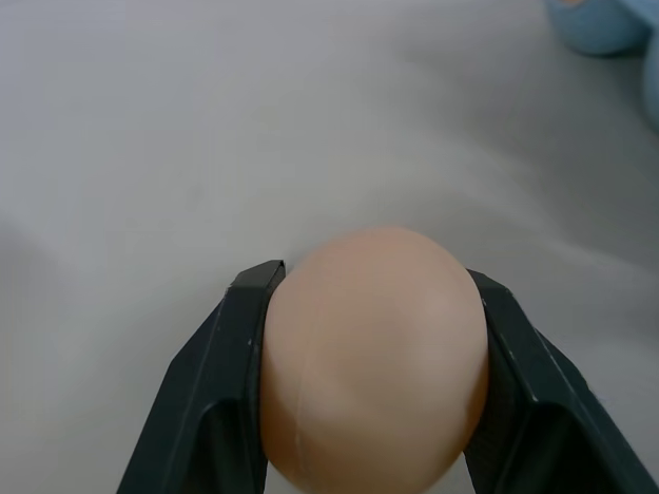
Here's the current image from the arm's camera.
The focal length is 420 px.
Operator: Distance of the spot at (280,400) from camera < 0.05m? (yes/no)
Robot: No.
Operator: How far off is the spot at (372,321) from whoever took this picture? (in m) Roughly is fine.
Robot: 0.06m.
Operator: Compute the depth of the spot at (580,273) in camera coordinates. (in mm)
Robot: 103mm.
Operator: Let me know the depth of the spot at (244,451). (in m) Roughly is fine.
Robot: 0.06m.
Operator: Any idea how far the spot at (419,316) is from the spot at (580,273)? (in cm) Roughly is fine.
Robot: 6cm.
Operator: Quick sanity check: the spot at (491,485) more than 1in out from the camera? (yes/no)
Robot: Yes.
